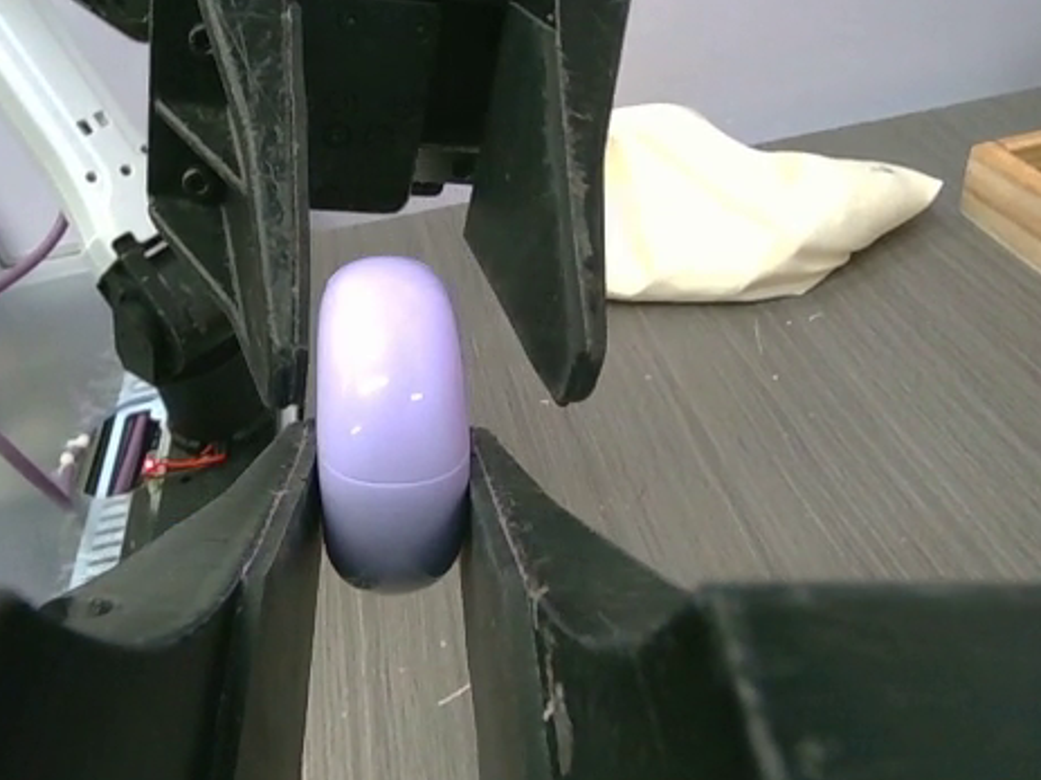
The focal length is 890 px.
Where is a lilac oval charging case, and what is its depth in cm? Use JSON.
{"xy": [394, 428], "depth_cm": 11.2}
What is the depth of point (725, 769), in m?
0.035
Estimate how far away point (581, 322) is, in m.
0.150
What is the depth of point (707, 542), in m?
0.439
